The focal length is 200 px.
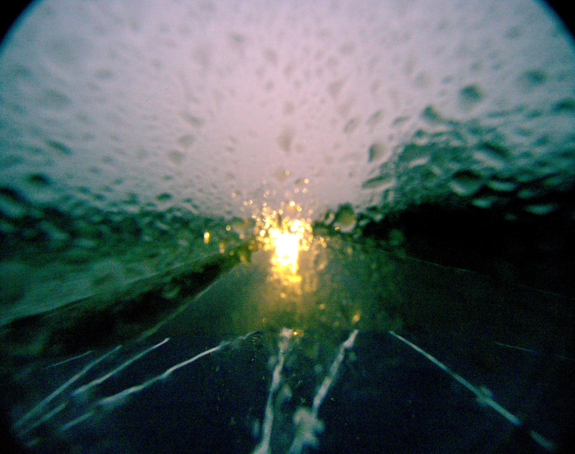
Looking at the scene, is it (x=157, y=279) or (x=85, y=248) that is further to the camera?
(x=85, y=248)

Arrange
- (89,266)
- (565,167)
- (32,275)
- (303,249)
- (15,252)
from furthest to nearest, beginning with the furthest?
(15,252) > (89,266) > (32,275) > (303,249) > (565,167)

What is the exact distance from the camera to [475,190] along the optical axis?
11.9m

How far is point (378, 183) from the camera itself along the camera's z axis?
25423 mm

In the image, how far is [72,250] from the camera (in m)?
53.8

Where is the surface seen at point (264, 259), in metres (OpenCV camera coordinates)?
(-1.28, 1.61, 10.90)

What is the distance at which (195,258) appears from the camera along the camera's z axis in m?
30.6

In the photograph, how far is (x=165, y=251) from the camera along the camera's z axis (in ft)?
136

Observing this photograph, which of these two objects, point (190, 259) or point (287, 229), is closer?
point (287, 229)

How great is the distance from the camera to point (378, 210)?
2802 cm

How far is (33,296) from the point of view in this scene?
556 inches

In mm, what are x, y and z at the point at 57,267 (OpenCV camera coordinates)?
(-28592, 4771, 25013)

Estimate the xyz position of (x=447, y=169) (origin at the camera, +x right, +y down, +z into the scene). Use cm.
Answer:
(1631, -614, 2066)

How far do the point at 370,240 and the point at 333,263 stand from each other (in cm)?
1421

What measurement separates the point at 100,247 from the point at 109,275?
59431 mm

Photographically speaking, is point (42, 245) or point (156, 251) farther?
point (42, 245)

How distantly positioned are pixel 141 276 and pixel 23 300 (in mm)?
7049

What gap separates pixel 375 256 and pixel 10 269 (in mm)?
40690

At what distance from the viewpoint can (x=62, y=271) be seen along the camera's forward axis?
73.6 feet

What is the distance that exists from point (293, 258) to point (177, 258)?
27042mm

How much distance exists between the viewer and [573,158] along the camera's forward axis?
870 cm

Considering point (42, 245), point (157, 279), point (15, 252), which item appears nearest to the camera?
point (157, 279)

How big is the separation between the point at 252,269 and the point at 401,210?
22.0 meters
